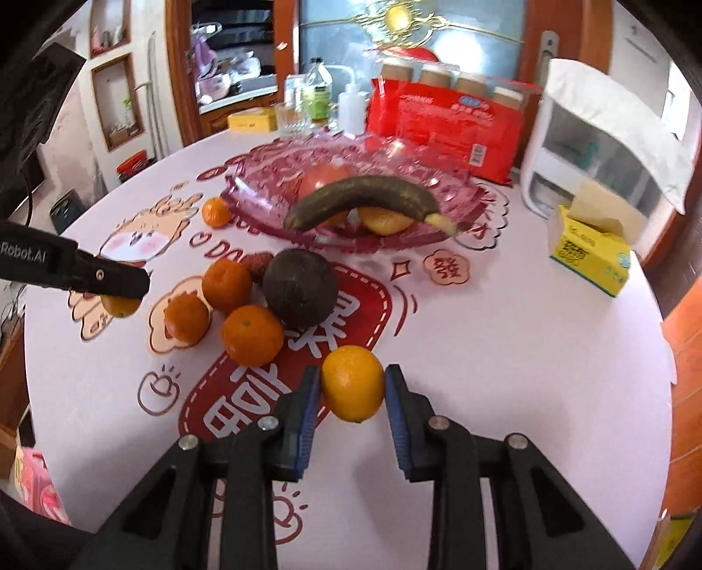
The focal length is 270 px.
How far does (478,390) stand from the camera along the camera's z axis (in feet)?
0.601

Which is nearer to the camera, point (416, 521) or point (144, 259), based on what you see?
point (416, 521)

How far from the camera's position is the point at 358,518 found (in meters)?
0.127

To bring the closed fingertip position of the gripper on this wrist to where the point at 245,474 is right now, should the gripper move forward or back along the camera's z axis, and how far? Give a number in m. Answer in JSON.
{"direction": "back", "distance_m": 0.076}

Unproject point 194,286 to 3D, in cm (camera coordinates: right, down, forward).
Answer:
(-16.0, -1.5, 23.8)

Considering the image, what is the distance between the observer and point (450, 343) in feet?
0.687

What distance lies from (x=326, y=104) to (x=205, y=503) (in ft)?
2.420

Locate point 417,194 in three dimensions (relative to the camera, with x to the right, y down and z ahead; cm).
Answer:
(5.4, -9.0, 20.6)

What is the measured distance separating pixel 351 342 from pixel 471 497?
6.54 inches

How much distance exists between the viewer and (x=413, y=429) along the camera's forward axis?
7.5 cm

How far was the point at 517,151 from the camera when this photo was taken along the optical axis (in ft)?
1.360

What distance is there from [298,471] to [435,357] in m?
0.159

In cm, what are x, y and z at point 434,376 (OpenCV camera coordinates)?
(6.2, 5.7, 19.1)

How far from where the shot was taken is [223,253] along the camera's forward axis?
0.270 m

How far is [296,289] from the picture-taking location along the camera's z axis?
18.0 centimetres

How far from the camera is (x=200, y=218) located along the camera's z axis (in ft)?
1.033

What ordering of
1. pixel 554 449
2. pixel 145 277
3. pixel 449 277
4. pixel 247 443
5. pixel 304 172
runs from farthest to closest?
pixel 304 172
pixel 449 277
pixel 554 449
pixel 145 277
pixel 247 443

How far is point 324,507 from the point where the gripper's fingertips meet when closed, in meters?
0.094

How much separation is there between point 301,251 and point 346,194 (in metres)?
0.068

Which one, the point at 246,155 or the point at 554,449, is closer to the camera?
the point at 554,449

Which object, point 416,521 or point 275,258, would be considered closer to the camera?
point 416,521

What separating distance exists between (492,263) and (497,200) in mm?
180

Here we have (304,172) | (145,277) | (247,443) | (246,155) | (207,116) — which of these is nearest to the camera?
(247,443)

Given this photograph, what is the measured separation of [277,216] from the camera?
26.3cm

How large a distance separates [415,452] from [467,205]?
0.795 feet

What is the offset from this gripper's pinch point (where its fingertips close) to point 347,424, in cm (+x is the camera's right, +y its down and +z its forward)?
(-0.4, 4.6, 3.9)

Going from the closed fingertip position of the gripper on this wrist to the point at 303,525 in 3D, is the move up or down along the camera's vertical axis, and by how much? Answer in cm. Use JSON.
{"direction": "down", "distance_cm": 10.3}
